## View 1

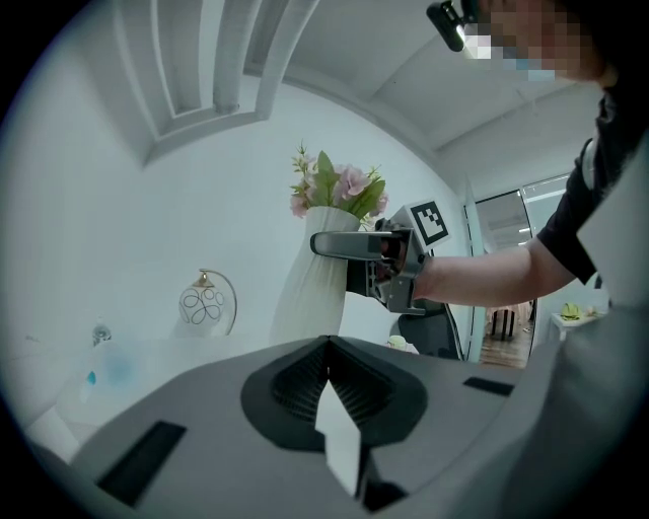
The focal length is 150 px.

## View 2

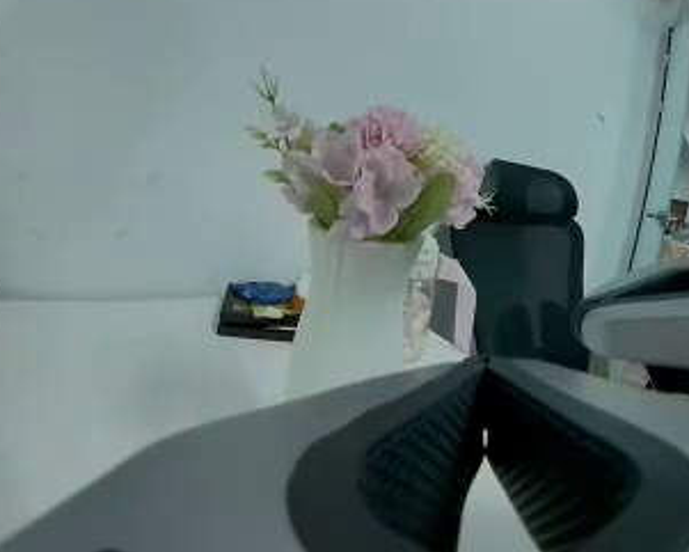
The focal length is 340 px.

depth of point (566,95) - 0.886 m.
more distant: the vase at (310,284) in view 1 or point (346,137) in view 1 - Point (346,137) in view 1.
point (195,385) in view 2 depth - 0.431 m.
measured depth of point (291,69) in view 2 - 0.529 m.
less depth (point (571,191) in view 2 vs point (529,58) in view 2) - Point (529,58) in view 2.
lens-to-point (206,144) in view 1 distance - 0.490 m.
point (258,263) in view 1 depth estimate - 0.559 m.
